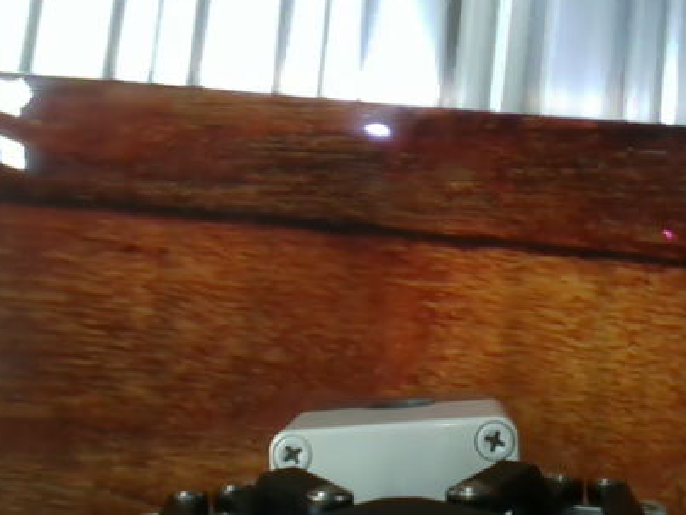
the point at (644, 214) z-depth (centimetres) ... 33.6
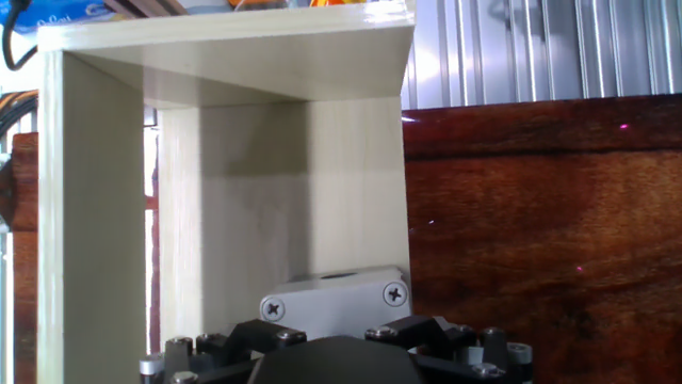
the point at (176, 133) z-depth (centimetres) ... 32.1
